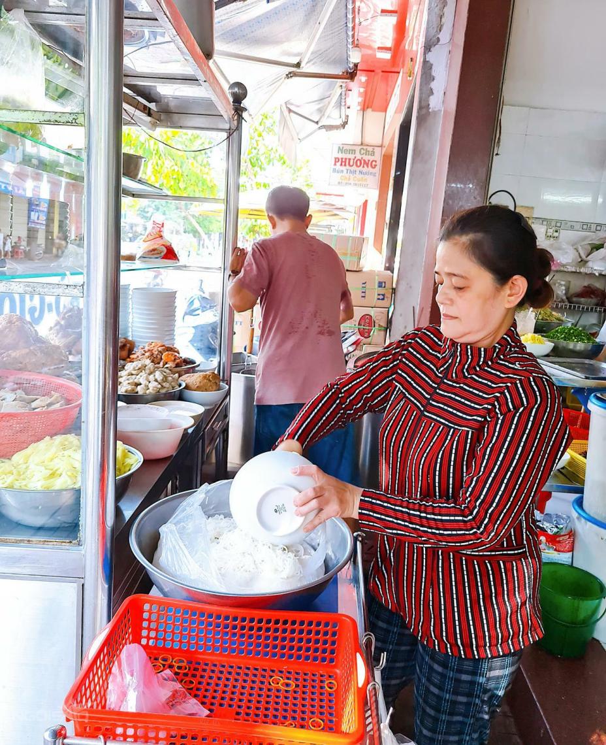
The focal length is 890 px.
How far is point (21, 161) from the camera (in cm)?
185.6
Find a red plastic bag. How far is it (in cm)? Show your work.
Position in the image: (147, 687)
Opposite edges: (111, 670), (207, 715)
Size in pixels = √((207 − 111)² + (715 − 670)²) = 106 px
True size ≈ 18.6 cm
Depth = focal length × true size ÷ size in pixels = 890 × 18.6 ÷ 106 = 156.2 cm
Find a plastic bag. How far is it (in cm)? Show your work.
Position in the image: (198, 551)
Opposite edges: (160, 532), (323, 573)
Size in pixels = √((323 − 160)² + (573 − 532)²) = 168 px
True size ≈ 34.9 cm
Depth = focal length × true size ÷ size in pixels = 890 × 34.9 ÷ 168 = 184.9 cm
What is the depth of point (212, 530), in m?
1.95
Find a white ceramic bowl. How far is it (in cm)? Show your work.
Position in the image: (270, 498)
Opposite edges: (269, 452), (271, 542)
Size in pixels = √((271 − 269)² + (542 − 452)²) = 90 px
True size ≈ 17.6 cm
Depth = focal length × true size ÷ size in pixels = 890 × 17.6 ÷ 90 = 174.0 cm
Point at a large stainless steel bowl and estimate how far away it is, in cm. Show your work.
Position in the image: (195, 595)
Opposite edges: (132, 549), (340, 570)
Size in pixels = √((340 − 132)² + (570 − 549)²) = 209 px
True size ≈ 43.3 cm
Depth = focal length × true size ÷ size in pixels = 890 × 43.3 ÷ 209 = 184.4 cm
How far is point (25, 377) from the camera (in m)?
1.91
